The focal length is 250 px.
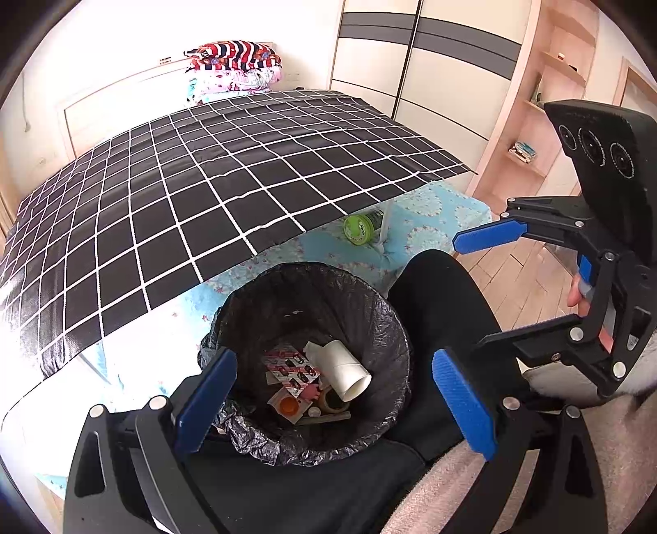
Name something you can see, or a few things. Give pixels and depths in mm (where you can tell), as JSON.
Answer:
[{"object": "wardrobe", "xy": [431, 70]}, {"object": "green round container", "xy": [358, 228], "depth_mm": 552}, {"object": "red blister pack", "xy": [294, 368], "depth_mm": 377}, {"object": "black bag", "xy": [312, 288], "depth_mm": 330}, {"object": "white paper tube", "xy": [347, 368], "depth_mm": 342}, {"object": "black-and-white checked cloth", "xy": [214, 181], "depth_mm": 233}]

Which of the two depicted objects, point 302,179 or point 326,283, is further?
point 326,283

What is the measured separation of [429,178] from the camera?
0.303 meters

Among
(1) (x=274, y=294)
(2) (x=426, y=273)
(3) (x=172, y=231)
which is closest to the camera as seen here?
(3) (x=172, y=231)

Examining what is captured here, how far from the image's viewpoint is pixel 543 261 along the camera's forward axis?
1.438 m

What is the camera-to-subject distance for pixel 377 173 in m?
0.290

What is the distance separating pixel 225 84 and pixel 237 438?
178.4cm

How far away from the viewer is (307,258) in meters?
0.527

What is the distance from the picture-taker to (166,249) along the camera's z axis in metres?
0.177

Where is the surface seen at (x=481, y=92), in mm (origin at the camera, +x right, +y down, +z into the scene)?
(928, -1185, 1051)

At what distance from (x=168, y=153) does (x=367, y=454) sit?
458mm

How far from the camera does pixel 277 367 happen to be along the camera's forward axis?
0.372 m

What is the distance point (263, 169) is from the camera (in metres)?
0.256

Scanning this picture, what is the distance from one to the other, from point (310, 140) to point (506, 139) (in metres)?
1.641

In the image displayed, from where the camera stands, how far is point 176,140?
11.77 inches

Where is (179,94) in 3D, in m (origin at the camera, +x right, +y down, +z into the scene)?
(-1.054, -1.261, 1.105)

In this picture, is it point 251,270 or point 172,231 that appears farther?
point 251,270

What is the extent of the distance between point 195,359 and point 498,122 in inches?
70.24
